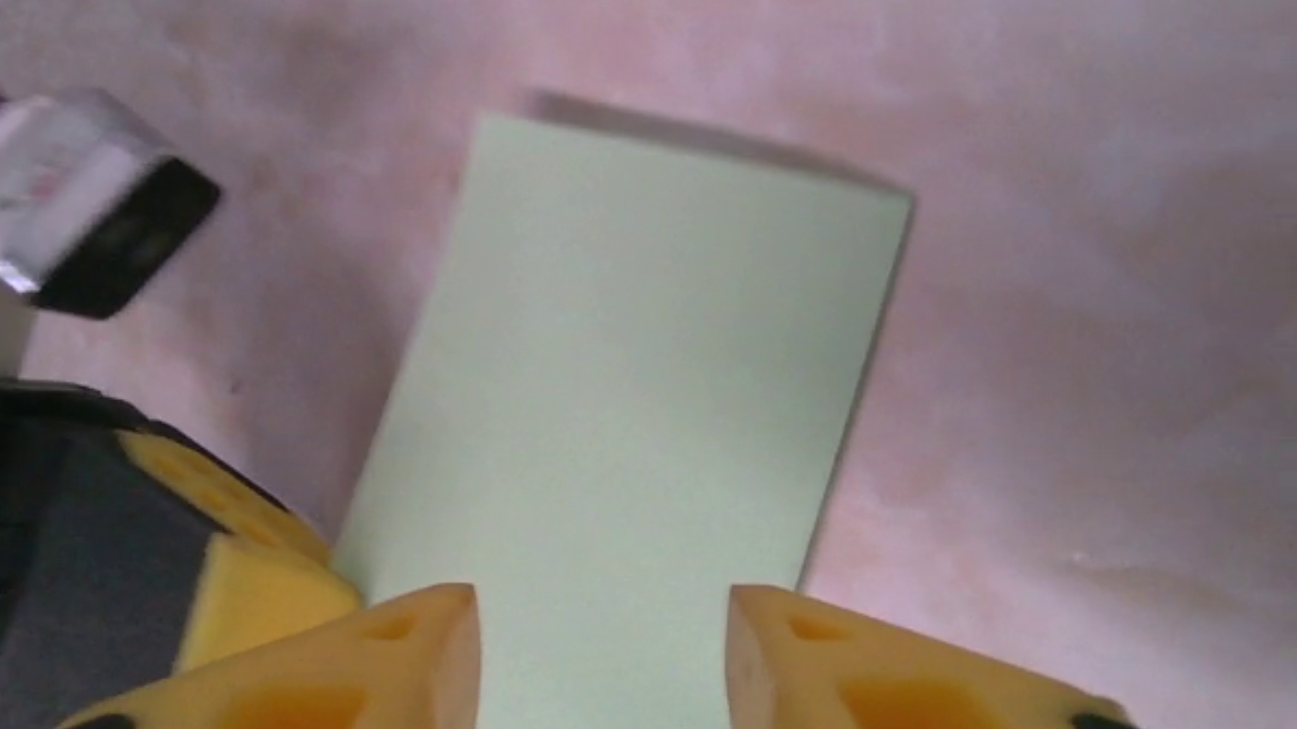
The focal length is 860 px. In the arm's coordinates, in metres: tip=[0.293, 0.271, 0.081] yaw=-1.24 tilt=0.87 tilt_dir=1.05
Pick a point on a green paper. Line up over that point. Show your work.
Green paper: at (629, 383)
Spot straight below the gripper: (857, 557)
Gap right in the picture ≈ -0.047 m
Gap up in the picture ≈ 0.033 m
Picture right, in the arm's axes = (cos(yaw), sin(yaw)) = (cos(-1.24), sin(-1.24)) = (0.325, -0.946)
Picture up, in the arm's axes = (-sin(yaw), cos(yaw)) = (0.946, 0.325)
Move = gap right × picture right + gap up × picture up = -0.047 × (0.325, -0.946) + 0.033 × (0.946, 0.325) = (0.016, 0.055) m
New position = tip + move = (0.293, 0.271) + (0.016, 0.055) = (0.309, 0.326) m
Distance to move = √(0.016² + 0.055²) = 0.057 m
Lined up before moving (within 0.02 m)? 0.057 ≥ 0.02, so no
